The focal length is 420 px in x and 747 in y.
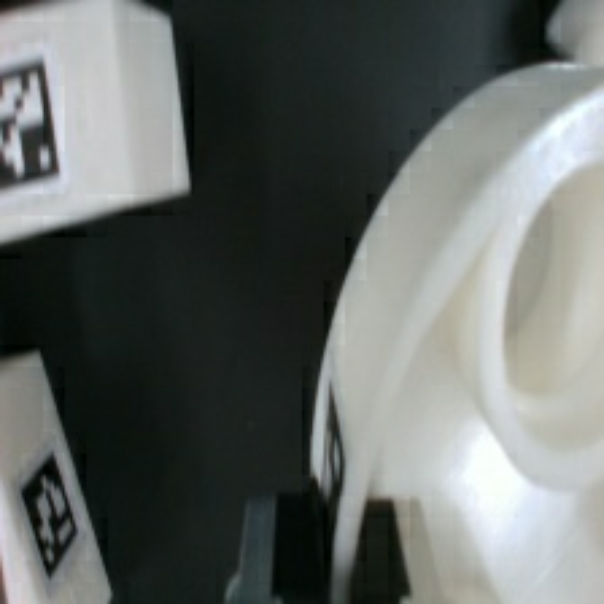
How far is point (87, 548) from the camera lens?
167 millimetres

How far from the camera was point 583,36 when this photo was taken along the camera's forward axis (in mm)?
159

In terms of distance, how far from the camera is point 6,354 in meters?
0.164

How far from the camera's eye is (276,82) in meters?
0.159

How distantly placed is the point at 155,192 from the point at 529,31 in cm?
14.0

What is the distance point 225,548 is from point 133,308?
0.214 ft

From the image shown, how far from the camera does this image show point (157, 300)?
164 mm

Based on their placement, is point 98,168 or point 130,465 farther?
point 130,465

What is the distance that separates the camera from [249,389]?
16.8 centimetres

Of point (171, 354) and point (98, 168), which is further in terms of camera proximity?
point (171, 354)

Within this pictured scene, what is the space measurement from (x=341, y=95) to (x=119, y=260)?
9.1cm

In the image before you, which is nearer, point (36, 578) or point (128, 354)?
point (36, 578)

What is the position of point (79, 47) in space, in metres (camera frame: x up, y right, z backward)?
(0.040, -0.064, -0.121)

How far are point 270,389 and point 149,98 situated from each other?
0.243 feet

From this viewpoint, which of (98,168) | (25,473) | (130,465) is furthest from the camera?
(130,465)

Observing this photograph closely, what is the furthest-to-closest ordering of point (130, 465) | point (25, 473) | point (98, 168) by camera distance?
point (130, 465), point (25, 473), point (98, 168)

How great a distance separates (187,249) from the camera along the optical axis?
6.42 inches

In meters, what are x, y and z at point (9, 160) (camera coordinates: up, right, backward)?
(0.022, -0.086, -0.123)

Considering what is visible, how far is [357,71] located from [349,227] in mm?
33

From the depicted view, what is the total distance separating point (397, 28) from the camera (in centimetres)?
15.9

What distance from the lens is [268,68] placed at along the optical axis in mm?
159

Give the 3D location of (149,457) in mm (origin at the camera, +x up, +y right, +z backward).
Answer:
(-36, -62, -169)

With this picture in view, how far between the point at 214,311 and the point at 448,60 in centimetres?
10.4
